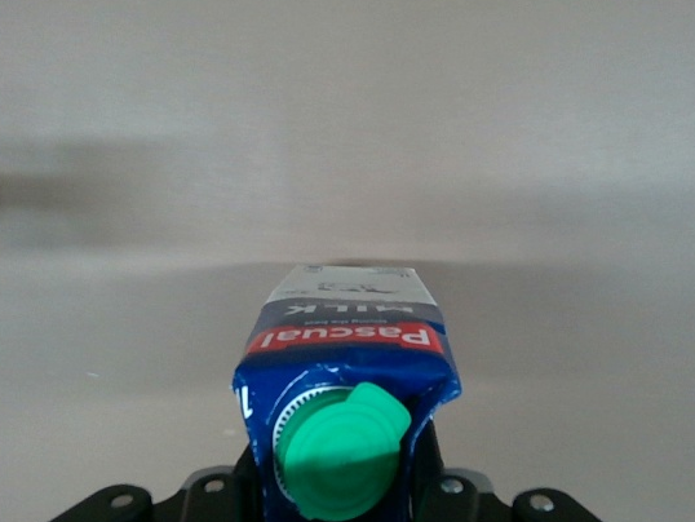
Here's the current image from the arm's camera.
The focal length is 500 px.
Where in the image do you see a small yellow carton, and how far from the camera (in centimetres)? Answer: No small yellow carton in view
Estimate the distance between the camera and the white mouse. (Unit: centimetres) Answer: Not in this picture
